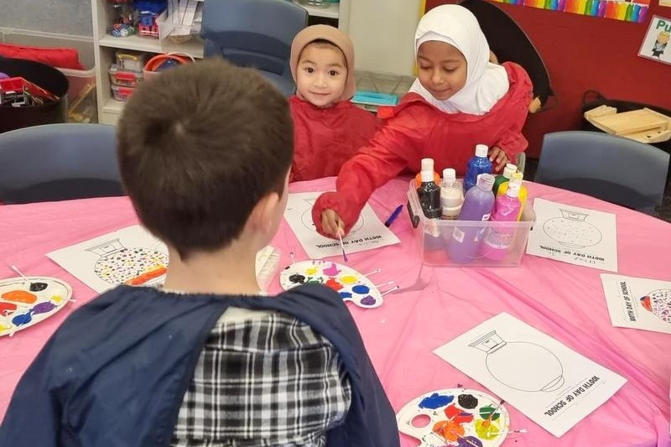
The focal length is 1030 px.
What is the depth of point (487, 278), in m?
2.087
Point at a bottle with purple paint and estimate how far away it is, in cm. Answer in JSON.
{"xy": [472, 212], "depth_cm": 209.3}
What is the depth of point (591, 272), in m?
2.130
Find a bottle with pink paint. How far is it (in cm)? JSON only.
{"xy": [502, 232], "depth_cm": 210.0}
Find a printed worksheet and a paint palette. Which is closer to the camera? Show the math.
Printed worksheet: pixel (533, 371), depth ≈ 184.8 cm
Paint palette: pixel (333, 280), depth ≈ 203.7 cm
Comparison: 184.8 < 203.7
Closer: printed worksheet
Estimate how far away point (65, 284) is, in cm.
195.1
